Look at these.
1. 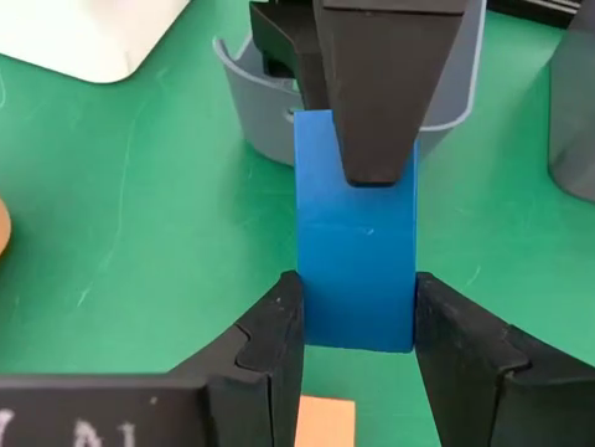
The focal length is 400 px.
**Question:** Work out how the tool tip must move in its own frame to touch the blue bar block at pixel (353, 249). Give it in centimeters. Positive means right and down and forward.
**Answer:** [-0.1, -1.7, -0.6]

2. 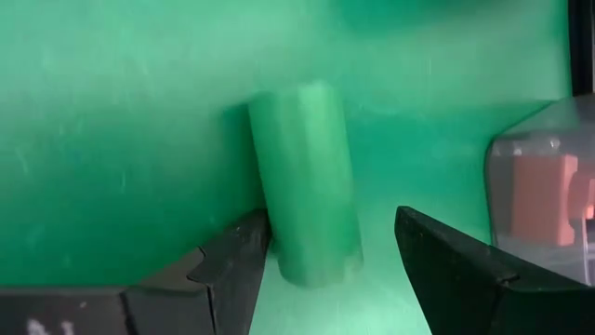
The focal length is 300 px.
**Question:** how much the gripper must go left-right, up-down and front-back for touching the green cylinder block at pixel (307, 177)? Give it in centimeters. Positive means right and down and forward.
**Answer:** [-0.8, -2.2, -1.2]

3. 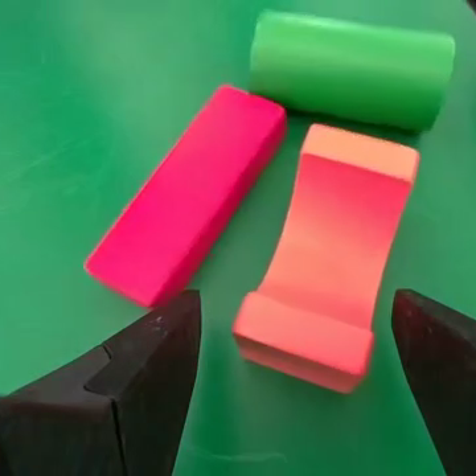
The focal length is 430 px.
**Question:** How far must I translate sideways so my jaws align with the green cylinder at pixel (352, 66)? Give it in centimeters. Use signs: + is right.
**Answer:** +1.8

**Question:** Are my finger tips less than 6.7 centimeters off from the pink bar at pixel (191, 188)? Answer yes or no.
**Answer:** Yes

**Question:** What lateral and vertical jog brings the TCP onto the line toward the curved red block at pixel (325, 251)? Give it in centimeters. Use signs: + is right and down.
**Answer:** [+0.8, -1.6]

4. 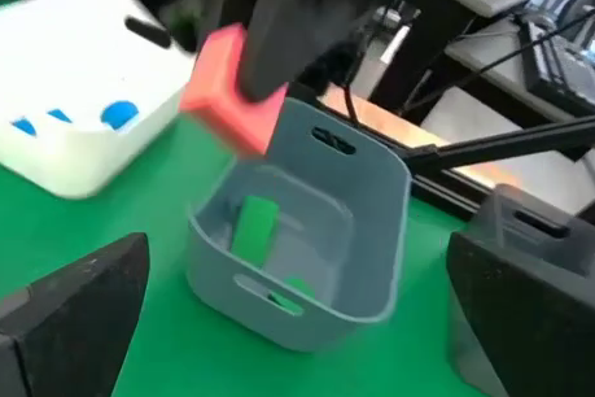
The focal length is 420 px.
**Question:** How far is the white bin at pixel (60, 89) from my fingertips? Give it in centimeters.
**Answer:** 36.2

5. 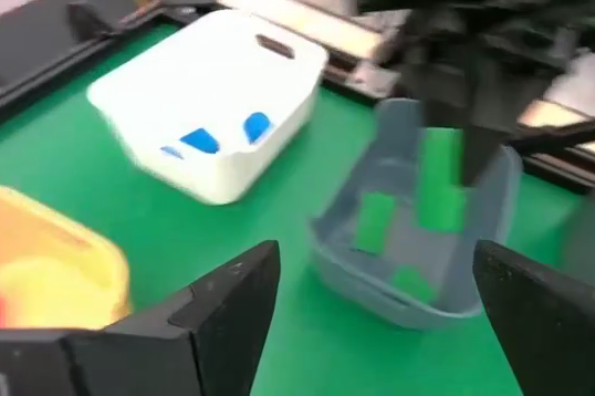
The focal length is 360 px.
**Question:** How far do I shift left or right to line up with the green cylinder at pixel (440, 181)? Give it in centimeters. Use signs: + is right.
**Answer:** +4.8

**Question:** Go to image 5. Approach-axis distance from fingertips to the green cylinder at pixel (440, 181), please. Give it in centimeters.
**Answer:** 10.8

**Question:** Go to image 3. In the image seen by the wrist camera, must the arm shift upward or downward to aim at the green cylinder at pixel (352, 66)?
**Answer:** up

